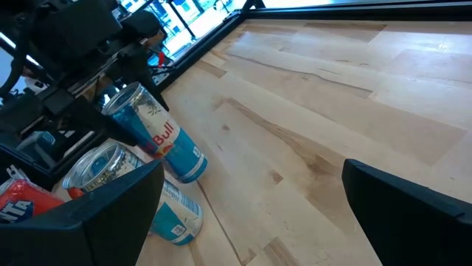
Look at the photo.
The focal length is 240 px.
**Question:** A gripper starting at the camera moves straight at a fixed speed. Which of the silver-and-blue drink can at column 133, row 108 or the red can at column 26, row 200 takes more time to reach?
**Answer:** the red can

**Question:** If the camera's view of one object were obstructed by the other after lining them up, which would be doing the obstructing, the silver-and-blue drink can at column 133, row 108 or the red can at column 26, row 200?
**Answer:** the silver-and-blue drink can

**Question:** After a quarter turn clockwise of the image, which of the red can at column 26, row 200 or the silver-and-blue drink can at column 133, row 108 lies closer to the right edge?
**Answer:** the silver-and-blue drink can

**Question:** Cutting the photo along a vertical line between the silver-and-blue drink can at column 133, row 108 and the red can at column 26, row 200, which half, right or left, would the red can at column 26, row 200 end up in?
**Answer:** left

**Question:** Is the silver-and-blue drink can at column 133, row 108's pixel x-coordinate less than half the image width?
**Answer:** yes

